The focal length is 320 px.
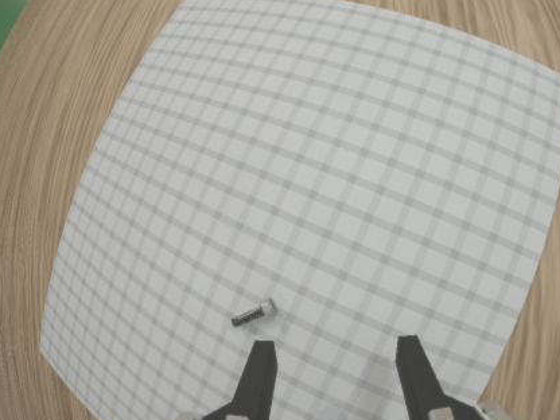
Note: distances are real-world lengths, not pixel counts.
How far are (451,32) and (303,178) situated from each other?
0.402 ft

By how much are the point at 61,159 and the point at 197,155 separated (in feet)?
0.524

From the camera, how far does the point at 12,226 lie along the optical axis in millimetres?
258

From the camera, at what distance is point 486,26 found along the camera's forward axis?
0.462ft

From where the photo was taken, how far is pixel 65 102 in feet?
0.841

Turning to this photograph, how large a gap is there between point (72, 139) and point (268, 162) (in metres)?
0.197

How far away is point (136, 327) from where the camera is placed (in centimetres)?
17.5

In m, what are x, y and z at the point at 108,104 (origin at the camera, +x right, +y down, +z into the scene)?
(-0.143, -0.085, 0.227)

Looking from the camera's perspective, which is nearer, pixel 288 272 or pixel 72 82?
pixel 288 272

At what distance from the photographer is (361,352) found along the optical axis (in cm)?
13.2

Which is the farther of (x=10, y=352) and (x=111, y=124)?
(x=10, y=352)

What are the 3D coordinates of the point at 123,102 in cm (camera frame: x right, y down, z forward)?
(-12.3, -8.1, 21.7)

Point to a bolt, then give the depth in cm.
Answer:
(267, 308), 14.1 cm

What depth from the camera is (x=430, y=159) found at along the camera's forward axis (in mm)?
138

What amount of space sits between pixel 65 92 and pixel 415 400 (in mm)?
366

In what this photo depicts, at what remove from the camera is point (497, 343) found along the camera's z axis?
4.38 inches

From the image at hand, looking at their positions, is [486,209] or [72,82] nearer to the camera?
[486,209]

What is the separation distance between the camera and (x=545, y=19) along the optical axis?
12.8 centimetres
